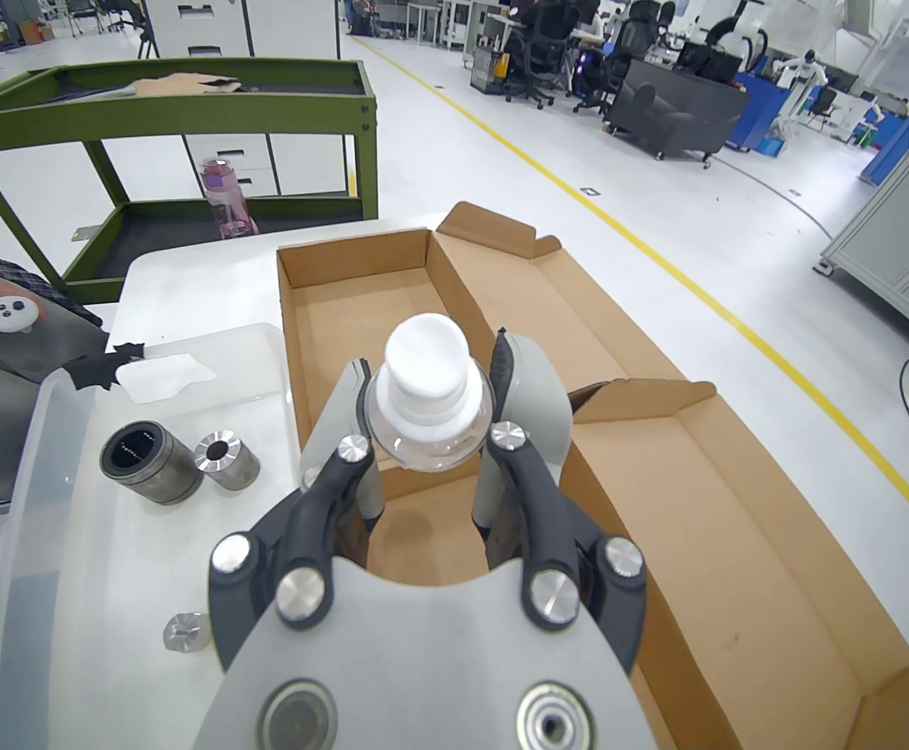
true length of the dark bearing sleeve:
8.3 cm
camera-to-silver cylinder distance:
28.5 cm
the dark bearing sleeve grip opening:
5.5 cm
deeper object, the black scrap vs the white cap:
the black scrap
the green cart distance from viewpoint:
47.3 cm
